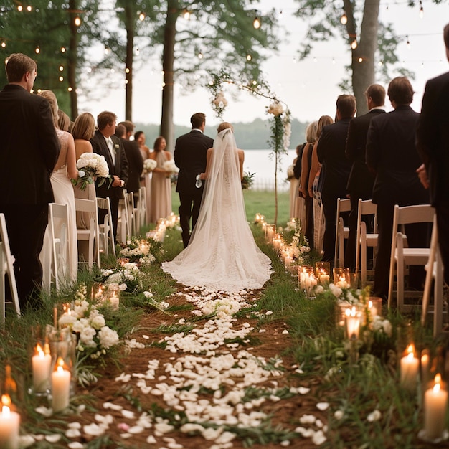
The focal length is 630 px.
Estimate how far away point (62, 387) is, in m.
3.066
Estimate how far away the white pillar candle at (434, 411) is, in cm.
260.9
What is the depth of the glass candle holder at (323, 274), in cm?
562.9
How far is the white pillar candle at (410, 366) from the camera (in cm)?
308.0
